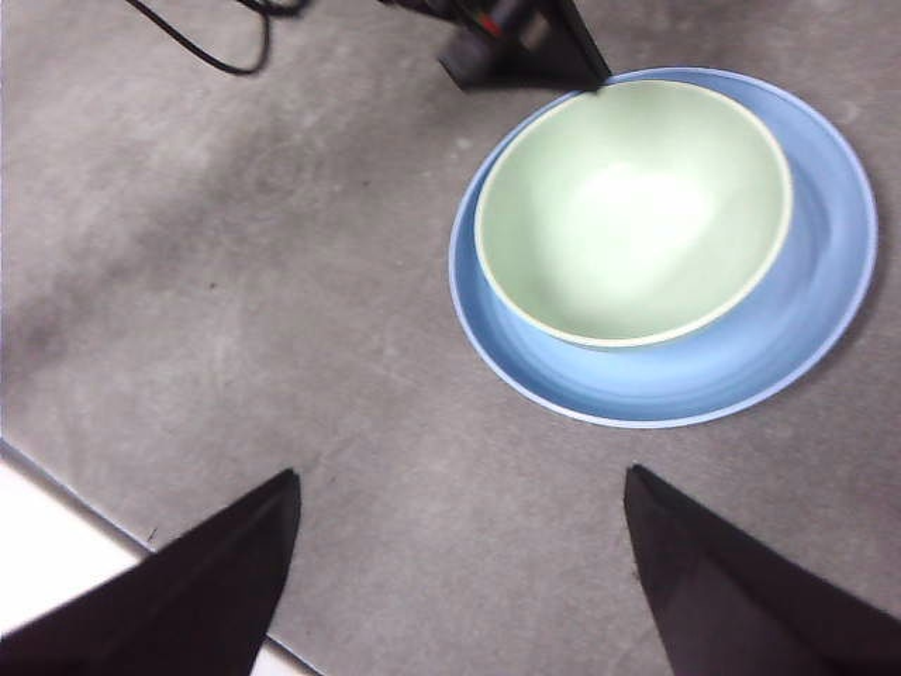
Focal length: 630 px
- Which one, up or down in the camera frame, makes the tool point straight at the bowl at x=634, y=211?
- Up
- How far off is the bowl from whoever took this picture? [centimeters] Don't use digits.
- Thirty-four centimetres
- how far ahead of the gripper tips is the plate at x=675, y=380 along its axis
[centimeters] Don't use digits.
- Seventeen centimetres
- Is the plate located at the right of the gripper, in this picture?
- Yep
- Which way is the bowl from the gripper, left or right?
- Right
